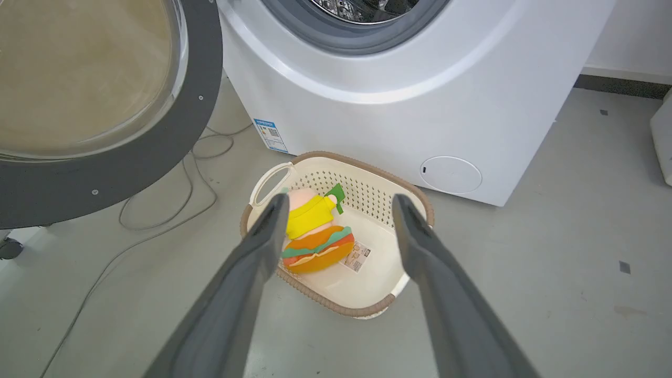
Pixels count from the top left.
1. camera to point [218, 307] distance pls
Estimated at 6cm.
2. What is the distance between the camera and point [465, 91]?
That's 36cm.
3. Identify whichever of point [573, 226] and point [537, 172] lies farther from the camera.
The farther one is point [537, 172].
